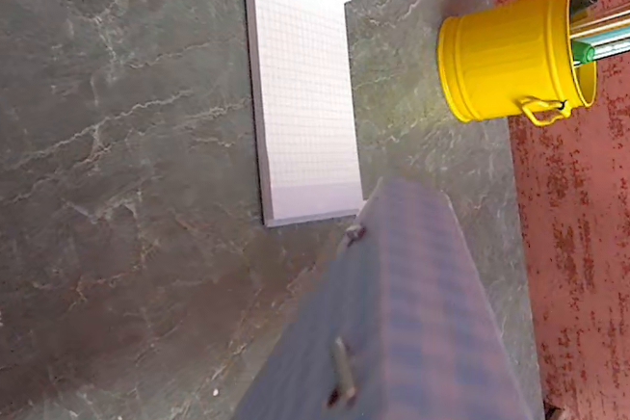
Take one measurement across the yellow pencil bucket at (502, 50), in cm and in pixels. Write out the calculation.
Real size ≈ 11.2 cm
Opposite edges: (441, 81), (570, 49)
Size in the image = √((570 − 441)² + (81 − 49)²) = 133 px
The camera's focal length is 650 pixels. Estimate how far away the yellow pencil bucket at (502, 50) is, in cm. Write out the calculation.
Distance = focal length × real size ÷ size in the image = 650 × 11.2 ÷ 133 = 54.7 cm
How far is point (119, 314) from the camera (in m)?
0.269
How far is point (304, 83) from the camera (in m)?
0.390
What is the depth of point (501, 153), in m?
0.685
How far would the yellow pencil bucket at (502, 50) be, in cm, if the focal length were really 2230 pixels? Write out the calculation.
Distance = focal length × real size ÷ size in the image = 2230 × 11.2 ÷ 133 = 187.8 cm
